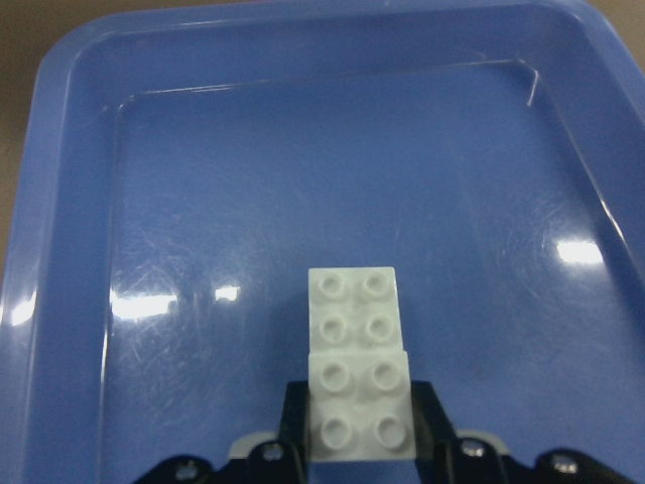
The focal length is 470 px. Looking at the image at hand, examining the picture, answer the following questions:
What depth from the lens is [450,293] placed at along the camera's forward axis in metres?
0.19

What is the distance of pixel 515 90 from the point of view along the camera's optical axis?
24.3 cm

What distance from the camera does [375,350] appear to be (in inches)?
6.19

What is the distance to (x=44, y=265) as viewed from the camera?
0.16 m

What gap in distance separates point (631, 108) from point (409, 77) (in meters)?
0.10

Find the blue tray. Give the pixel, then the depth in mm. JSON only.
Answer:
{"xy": [201, 201], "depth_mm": 207}

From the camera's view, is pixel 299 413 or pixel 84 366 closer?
pixel 299 413

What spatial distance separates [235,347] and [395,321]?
2.44 inches

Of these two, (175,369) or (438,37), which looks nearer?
(175,369)

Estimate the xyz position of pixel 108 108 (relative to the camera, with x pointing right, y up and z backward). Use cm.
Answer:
(-10.6, 6.3, -22.4)

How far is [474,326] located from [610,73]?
5.24 inches

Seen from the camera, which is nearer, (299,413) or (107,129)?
(299,413)

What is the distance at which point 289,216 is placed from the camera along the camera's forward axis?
20.5 cm

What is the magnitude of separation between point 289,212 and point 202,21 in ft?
0.33

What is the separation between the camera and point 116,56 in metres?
0.22

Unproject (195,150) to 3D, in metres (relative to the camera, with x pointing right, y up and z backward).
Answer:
(-0.063, 0.042, -0.220)

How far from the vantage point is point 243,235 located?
20.0cm

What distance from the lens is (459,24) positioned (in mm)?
236
